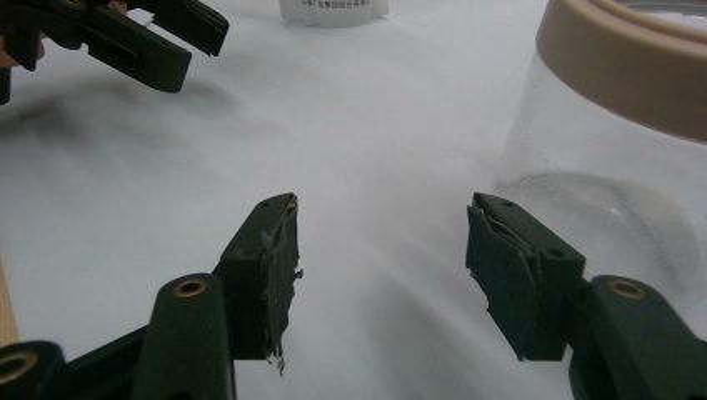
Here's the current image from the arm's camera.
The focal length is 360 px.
Distance of the spot at pixel (687, 117) from the lens? (in centimetres) Number only. -> 7.1
Distance of the spot at pixel (199, 74) from the lens? (in centimetres) Number only. -> 26.6
Distance of the spot at pixel (310, 237) from the lens? (in centimetres) Number only. -> 16.1
